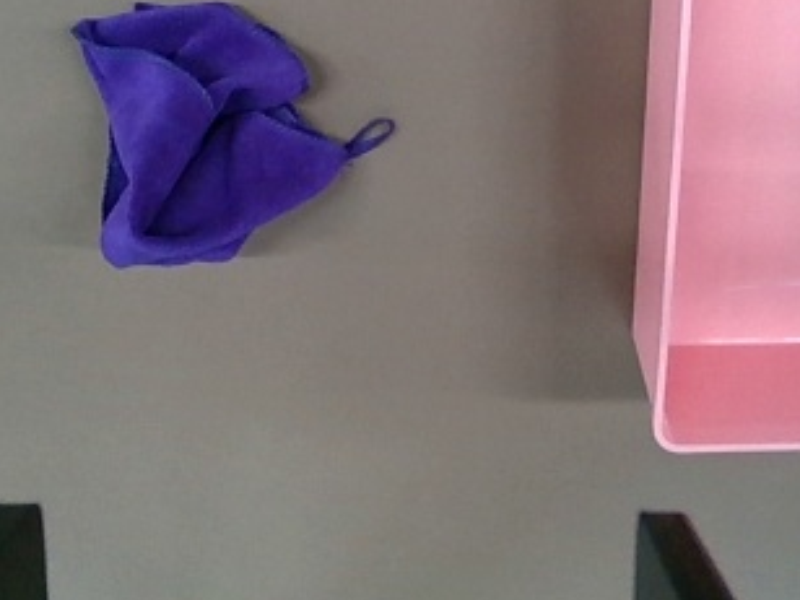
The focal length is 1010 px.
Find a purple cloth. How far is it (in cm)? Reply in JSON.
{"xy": [198, 131], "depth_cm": 50.6}
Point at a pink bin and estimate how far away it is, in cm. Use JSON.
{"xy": [658, 136], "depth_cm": 52.3}
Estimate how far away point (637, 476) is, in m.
0.638
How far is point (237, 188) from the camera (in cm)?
52.3
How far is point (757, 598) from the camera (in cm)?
66.7
